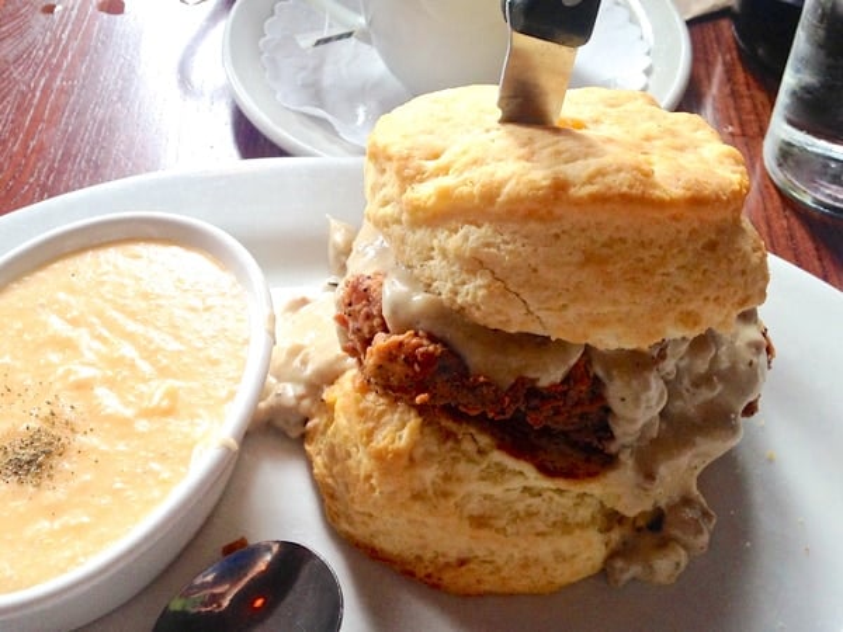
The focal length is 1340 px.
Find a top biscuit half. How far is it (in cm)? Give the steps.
Position in the image: (568, 215)
Edges: (366, 173), (765, 257)
Size in pixels = √((765 − 366)² + (257 − 173)²) = 408 px
Real size ≈ 8.8 cm
Distance = focal length × real size ÷ size in pixels = 1340 × 8.8 ÷ 408 = 28.9 cm
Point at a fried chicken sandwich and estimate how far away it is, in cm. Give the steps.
Position in the image: (541, 343)
Edges: (465, 591), (617, 94)
Size in pixels = √((617 − 465)² + (591 − 94)²) = 520 px
Real size ≈ 12.0 cm
Distance = focal length × real size ÷ size in pixels = 1340 × 12.0 ÷ 520 = 30.9 cm
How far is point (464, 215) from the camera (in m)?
0.29
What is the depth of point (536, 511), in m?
0.33
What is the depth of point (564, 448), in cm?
32.0
